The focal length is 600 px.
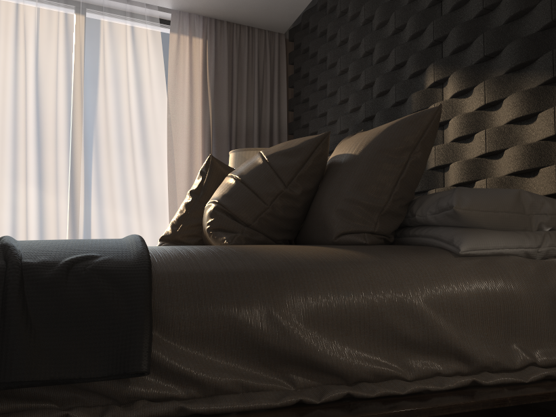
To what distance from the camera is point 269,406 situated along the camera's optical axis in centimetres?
128

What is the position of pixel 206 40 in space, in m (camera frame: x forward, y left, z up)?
(4.91, 0.56, 1.34)

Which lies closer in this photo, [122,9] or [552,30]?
[552,30]

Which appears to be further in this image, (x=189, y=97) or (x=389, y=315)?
(x=189, y=97)

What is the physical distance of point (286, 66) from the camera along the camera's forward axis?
17.4 feet

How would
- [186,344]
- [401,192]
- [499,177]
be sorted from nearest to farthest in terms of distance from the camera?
[186,344], [401,192], [499,177]

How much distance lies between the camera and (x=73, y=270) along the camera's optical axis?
1.30 m

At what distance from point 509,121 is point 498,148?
0.40ft

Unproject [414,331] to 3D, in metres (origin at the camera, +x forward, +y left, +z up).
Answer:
(1.44, -0.33, -0.31)

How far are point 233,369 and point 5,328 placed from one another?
45cm

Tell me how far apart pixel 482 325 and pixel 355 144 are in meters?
0.80

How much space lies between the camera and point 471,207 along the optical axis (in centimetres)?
167

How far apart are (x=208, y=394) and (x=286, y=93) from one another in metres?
4.23

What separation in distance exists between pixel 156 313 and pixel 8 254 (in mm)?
312

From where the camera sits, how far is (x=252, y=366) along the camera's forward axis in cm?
136

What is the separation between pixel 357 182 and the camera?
1.94 meters

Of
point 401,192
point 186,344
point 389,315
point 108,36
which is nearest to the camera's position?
point 186,344

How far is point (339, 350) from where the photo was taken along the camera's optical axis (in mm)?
1389

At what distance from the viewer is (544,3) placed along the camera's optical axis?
6.51 feet

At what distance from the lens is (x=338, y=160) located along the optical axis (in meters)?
2.06

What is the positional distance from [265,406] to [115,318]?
1.16 ft

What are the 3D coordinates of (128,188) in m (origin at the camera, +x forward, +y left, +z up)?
(4.60, 1.08, 0.15)

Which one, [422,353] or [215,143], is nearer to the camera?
[422,353]
